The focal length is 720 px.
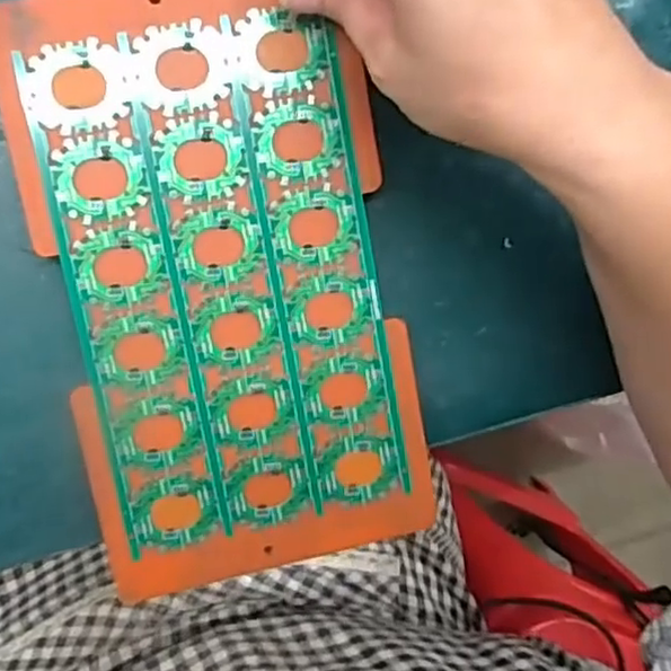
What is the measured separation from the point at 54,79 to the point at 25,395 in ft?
0.407

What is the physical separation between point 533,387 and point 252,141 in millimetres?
167

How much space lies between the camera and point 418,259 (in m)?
0.325

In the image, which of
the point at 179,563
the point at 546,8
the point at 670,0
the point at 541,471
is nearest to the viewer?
the point at 546,8

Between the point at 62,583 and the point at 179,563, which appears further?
the point at 62,583

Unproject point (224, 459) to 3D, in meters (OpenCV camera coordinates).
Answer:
(-0.046, 0.051, 0.291)

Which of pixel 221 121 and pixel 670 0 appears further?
pixel 670 0

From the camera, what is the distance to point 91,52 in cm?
25.7

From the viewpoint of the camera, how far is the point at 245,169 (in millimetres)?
277

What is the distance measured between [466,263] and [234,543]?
15.9 centimetres

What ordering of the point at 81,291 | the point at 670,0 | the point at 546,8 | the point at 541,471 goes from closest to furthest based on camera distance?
the point at 546,8 < the point at 81,291 < the point at 670,0 < the point at 541,471

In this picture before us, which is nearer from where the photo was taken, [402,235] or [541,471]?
[402,235]

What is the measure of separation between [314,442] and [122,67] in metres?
0.166

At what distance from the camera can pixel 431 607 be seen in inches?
15.76

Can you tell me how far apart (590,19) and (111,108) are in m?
0.163

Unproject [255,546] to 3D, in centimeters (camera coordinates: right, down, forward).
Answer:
(-3.5, 9.0, 30.2)

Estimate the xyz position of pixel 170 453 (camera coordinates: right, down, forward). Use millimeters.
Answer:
(-67, 48, 284)

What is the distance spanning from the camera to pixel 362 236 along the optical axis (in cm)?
29.3

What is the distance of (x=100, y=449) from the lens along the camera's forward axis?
0.277 metres

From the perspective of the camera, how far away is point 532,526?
97.5 centimetres

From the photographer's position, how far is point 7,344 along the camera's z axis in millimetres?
275

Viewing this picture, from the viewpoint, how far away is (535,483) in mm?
1176

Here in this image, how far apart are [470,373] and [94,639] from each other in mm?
211
